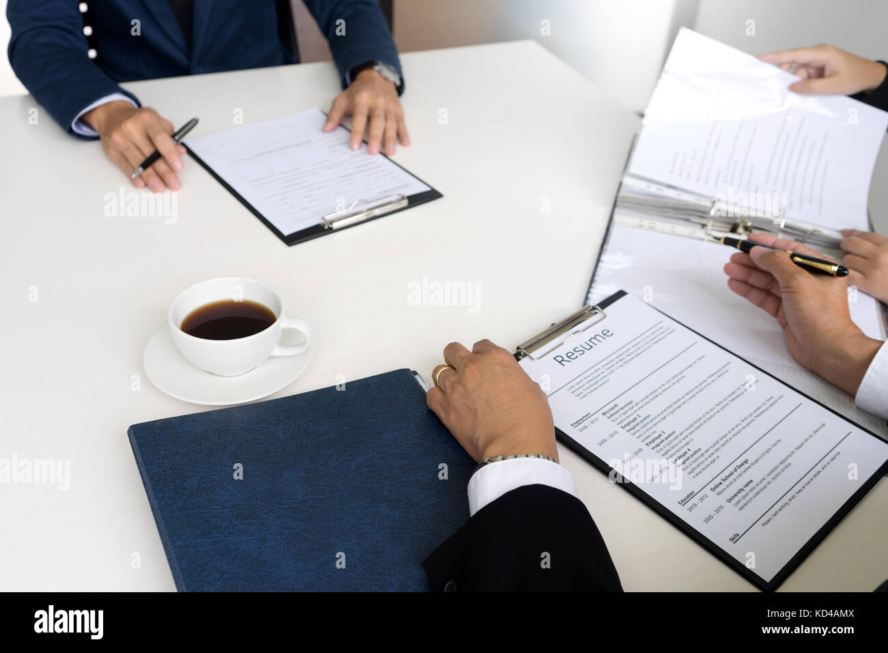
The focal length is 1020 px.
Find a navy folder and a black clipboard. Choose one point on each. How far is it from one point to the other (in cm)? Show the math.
Navy folder: at (307, 490), depth ≈ 72.3 cm
Black clipboard: at (335, 217), depth ≈ 99.6 cm
Difference in the image plane ≈ 22.3 cm
Depth difference = 99.6 − 72.3 = 27.3 cm
Total distance = √(difference in the image plane² + depth difference²) = √(22.3² + 27.3²) = 35.3 cm
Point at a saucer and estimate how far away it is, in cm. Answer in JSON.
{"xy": [213, 384], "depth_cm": 79.6}
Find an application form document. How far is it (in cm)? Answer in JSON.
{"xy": [301, 169], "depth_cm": 107.8}
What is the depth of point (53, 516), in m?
0.71
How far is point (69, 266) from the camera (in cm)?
92.4
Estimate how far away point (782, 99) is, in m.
1.10
